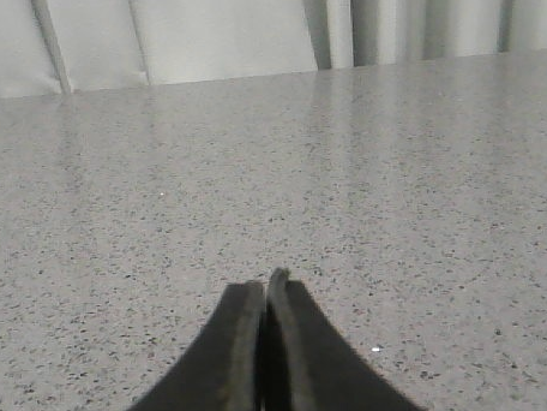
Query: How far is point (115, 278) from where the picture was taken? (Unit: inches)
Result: 11.8
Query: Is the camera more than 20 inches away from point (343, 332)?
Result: nope
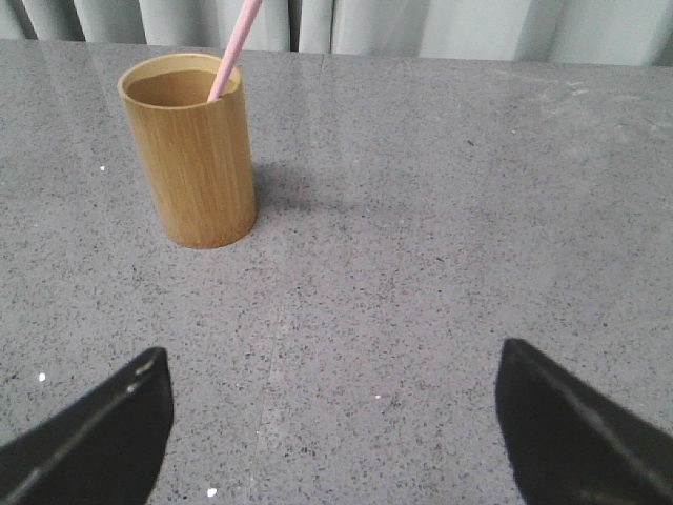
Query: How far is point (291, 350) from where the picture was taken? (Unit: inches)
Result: 14.0
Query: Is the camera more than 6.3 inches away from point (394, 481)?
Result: yep
